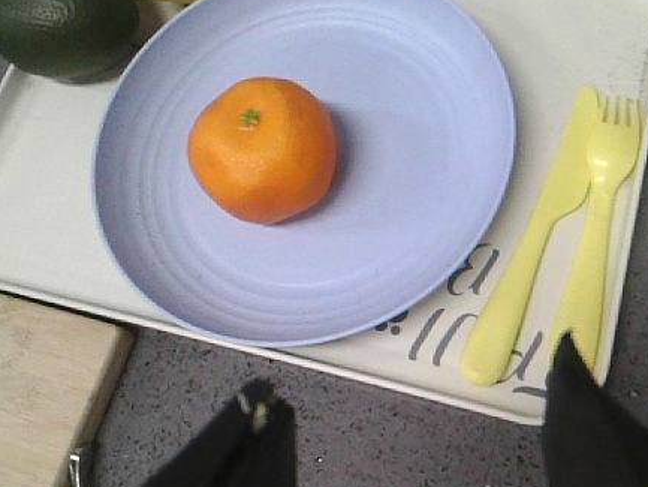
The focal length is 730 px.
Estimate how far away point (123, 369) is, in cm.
38.0
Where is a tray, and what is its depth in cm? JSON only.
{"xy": [569, 20], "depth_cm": 42.0}
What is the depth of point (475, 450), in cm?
34.2
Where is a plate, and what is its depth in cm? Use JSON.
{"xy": [406, 71], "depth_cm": 41.7}
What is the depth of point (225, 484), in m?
0.08
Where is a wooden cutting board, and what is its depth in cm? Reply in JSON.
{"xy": [20, 372], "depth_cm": 37.1}
